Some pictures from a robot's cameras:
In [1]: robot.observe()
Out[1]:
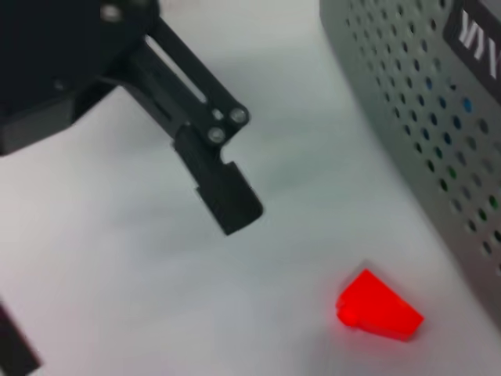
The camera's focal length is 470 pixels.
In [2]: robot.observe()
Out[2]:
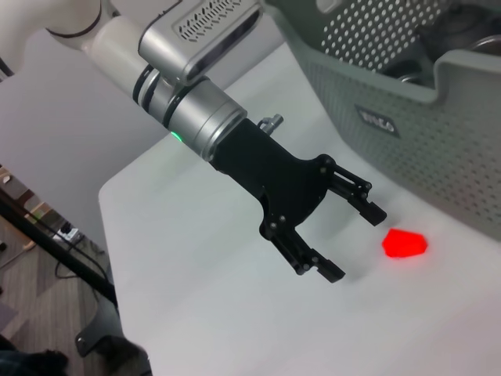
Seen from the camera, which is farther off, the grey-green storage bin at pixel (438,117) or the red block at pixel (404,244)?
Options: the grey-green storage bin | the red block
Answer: the red block
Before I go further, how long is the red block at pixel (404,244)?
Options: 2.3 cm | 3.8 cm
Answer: 3.8 cm
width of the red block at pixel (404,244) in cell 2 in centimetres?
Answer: 2.4 cm
